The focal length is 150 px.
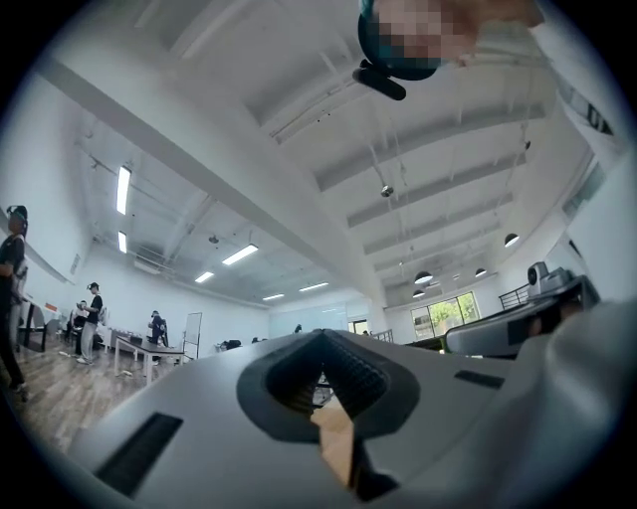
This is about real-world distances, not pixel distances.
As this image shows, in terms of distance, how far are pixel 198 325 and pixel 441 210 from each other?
24.505ft

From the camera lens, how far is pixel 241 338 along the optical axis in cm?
546.3

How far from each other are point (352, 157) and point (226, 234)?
3.394m

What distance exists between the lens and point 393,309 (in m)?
5.611

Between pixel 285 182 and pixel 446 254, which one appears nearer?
pixel 285 182

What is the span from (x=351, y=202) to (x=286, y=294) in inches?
194.07

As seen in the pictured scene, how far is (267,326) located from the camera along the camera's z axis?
242.82 inches

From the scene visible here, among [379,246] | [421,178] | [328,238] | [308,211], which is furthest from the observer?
[379,246]

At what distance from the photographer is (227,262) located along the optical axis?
3.295 metres

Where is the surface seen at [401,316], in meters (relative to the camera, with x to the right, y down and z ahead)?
(3.368, 2.590, 5.430)

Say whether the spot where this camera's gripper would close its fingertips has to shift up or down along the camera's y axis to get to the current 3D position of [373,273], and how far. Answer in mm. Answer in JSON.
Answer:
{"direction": "down", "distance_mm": 735}

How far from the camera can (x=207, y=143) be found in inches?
32.82

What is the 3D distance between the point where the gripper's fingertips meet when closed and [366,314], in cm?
599.8

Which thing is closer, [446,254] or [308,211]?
[308,211]

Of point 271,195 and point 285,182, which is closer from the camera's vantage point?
point 271,195

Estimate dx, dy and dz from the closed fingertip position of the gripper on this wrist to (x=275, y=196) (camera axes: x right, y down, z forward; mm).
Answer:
(-462, -645, 1345)

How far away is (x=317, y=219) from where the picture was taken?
2244mm

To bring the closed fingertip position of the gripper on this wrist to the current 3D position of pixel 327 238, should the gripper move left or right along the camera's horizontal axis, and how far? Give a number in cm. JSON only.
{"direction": "right", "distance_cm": 13.2}

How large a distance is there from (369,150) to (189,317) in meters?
6.223

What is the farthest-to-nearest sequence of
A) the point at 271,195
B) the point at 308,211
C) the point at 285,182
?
the point at 308,211, the point at 285,182, the point at 271,195

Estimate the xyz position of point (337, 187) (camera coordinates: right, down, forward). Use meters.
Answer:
(0.372, -1.332, 2.846)

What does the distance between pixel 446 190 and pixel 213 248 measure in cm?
628.1

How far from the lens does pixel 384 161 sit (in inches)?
86.23

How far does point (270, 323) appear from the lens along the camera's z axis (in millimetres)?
6204

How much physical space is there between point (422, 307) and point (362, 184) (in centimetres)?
540.6

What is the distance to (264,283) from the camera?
6347mm

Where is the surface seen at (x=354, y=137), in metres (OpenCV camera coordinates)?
(0.564, -1.849, 2.001)
